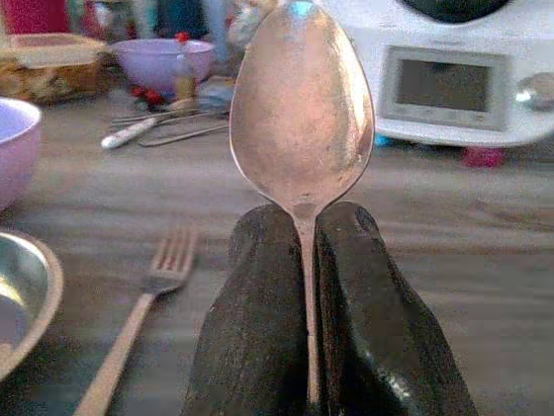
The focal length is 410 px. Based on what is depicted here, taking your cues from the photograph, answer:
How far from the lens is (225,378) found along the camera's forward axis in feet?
0.18

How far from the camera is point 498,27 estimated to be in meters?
0.38

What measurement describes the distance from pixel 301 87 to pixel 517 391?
147 millimetres

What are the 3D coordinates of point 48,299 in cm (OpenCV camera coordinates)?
(-8.6, 3.4, 15.3)

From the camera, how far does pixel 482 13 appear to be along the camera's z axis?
38.7 cm

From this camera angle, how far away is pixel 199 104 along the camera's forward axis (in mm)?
488

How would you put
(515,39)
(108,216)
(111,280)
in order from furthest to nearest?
(515,39) → (108,216) → (111,280)

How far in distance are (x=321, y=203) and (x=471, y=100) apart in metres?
0.33

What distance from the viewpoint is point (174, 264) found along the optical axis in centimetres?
23.4

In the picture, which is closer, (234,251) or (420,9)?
(234,251)

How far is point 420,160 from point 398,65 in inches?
3.85

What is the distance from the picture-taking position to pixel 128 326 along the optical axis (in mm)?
176

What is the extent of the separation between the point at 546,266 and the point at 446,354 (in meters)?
0.24

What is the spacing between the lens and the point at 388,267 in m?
0.07

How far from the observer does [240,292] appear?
6.6cm

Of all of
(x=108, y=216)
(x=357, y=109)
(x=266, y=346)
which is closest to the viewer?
(x=266, y=346)

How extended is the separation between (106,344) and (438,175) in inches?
11.78

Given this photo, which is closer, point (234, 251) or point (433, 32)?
point (234, 251)

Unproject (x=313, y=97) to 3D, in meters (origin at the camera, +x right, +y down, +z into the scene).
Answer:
(0.011, -0.033, 0.123)

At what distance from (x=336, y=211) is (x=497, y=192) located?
0.985 feet

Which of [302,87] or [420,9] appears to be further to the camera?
[420,9]

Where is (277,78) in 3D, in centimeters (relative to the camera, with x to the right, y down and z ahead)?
(0.0, -4.0, 12.6)

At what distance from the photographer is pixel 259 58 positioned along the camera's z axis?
128mm
